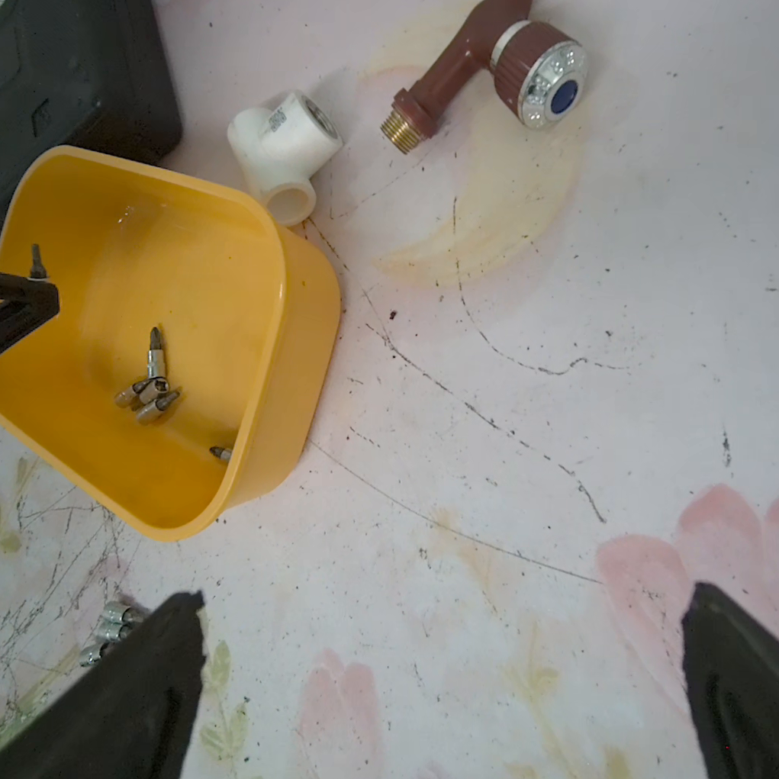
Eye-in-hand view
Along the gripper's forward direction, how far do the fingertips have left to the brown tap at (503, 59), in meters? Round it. Around 0.19 m to go.
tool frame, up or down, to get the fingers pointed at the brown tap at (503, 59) It's up in the gripper's frame.
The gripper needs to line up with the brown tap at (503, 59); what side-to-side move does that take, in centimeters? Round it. About 3 cm right.
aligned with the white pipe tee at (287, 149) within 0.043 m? No
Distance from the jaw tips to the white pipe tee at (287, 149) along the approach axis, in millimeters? It's 229 mm.
